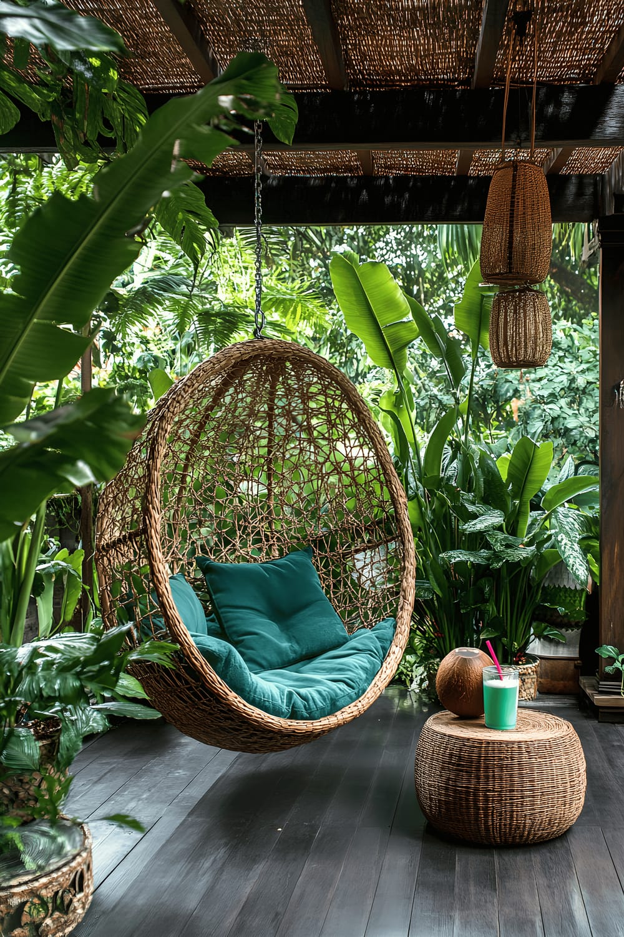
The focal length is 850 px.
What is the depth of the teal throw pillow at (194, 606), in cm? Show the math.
Edge pixels: (173, 575), (222, 639)
True size: about 27.0 cm
Apparent size = sqrt((222 - 173)^2 + (639 - 575)^2) = 81 px
Distance from the camera = focal length * true size / apparent size = 850 * 27.0 / 81 = 283.3 cm
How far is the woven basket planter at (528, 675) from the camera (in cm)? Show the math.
Edge pixels: (526, 654), (526, 701)
True size: about 20.8 cm
Apparent size = 701 - 654 = 47 px
Distance from the camera = focal length * true size / apparent size = 850 * 20.8 / 47 = 376.2 cm
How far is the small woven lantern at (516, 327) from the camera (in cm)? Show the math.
Edge pixels: (521, 286), (521, 369)
True size: about 29.6 cm
Apparent size = 369 - 286 = 83 px
Distance from the camera = focal length * true size / apparent size = 850 * 29.6 / 83 = 303.1 cm
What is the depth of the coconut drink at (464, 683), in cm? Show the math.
Edge pixels: (465, 647), (465, 718)
True size: about 21.6 cm
Apparent size = 718 - 647 = 71 px
Distance from the camera = focal length * true size / apparent size = 850 * 21.6 / 71 = 258.6 cm
